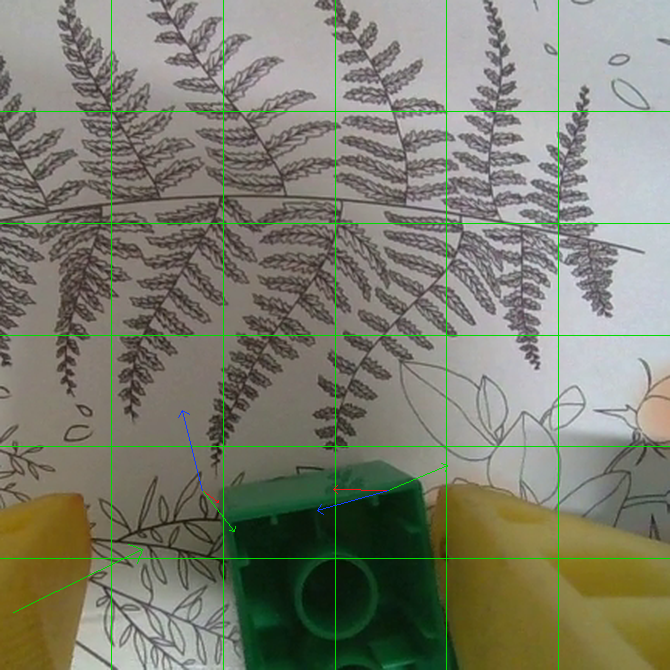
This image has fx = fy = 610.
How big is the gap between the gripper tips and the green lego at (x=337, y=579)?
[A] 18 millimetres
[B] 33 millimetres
[A]
